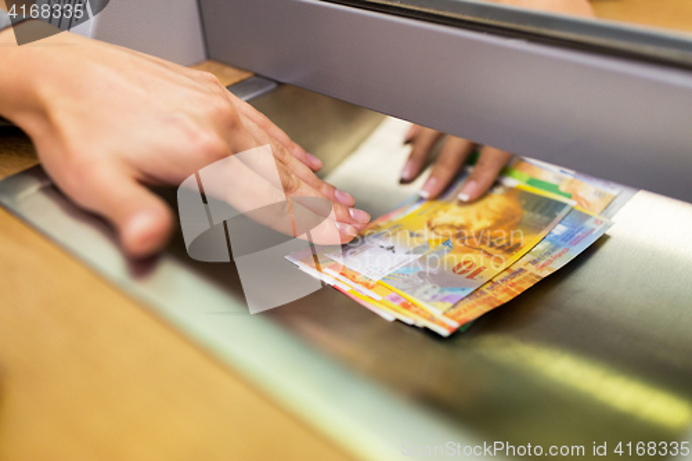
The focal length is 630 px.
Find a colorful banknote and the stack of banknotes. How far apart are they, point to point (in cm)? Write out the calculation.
Colorful banknote: pixel (469, 242), depth ≈ 32.8 cm
Stack of banknotes: pixel (467, 247), depth ≈ 32.6 cm
Difference in the image plane ≈ 0.3 cm
Depth difference = 32.8 - 32.6 = 0.2 cm
Total distance = √(difference in the image plane² + depth difference²) = √(0.3² + 0.2²) = 0.4 cm
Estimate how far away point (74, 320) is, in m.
0.242
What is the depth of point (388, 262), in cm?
31.6
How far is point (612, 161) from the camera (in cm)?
28.3
